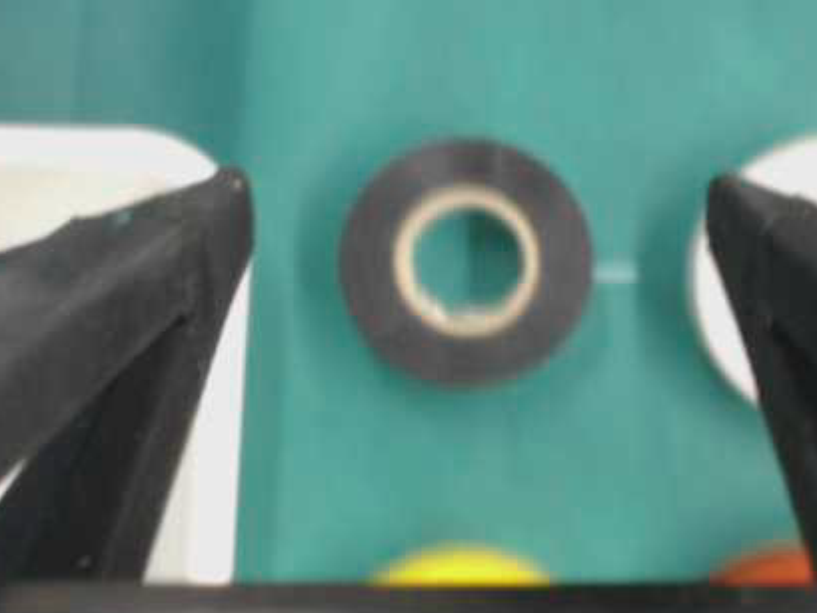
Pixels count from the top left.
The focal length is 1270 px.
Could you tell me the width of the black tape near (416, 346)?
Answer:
Approximately 66 mm
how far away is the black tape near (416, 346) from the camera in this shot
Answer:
Approximately 336 mm
